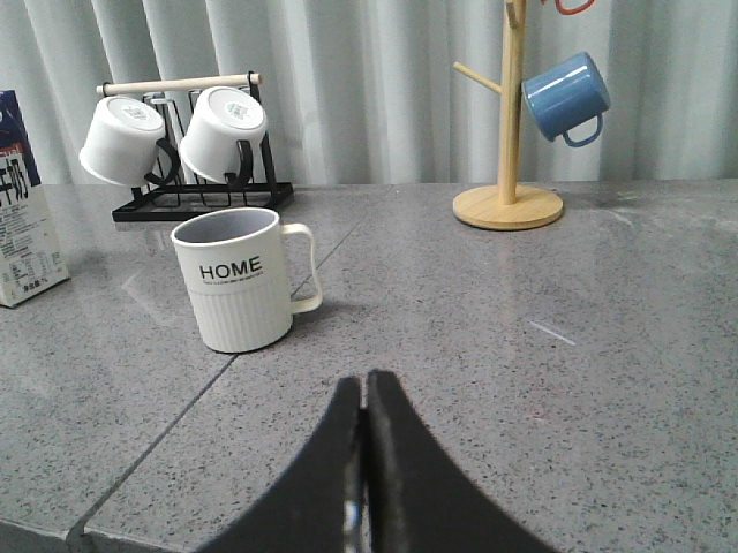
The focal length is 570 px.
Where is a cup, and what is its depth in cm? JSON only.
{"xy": [228, 250], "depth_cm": 41.0}
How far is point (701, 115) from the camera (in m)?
0.705
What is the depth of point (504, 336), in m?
0.435
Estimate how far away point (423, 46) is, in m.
0.773
